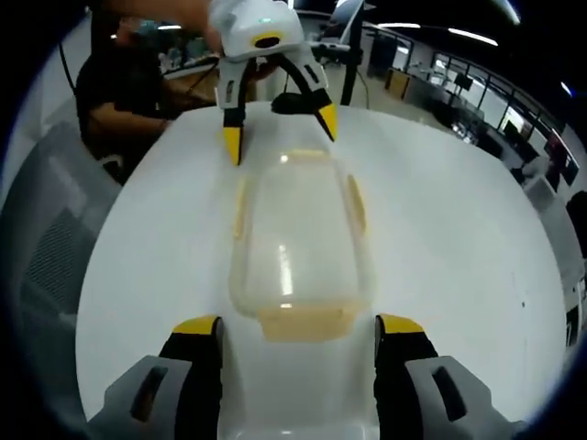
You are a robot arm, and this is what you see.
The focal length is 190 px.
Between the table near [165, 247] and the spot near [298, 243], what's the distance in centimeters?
Just about 12.6 cm.

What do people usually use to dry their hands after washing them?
A towel

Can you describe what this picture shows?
A wide-angle view of a white table in an office-like room, with a see-through container with yellowish clips on it, gripper fingers in the foreground, and another gripper at the far side near a person.

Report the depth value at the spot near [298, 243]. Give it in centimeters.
I'd say 16.6 cm.

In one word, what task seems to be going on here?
Grasping

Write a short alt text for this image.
Two grippers with yellow fingertips work around a clear container on a white table.

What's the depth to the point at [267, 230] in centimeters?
Roughly 17.1 cm.

